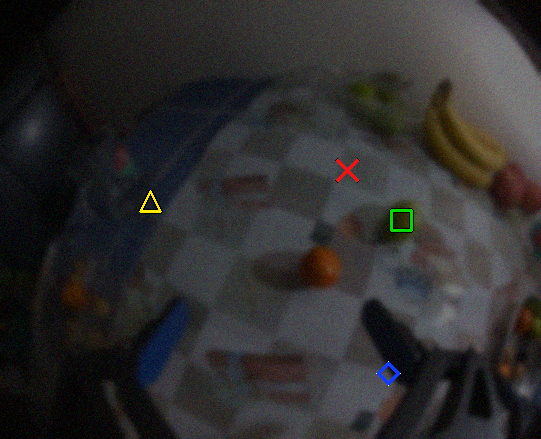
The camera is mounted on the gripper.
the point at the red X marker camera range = 242mm
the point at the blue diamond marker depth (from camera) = 148mm
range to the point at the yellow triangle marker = 252mm
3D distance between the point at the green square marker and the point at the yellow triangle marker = 311mm
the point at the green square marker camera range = 177mm
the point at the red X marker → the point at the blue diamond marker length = 237mm
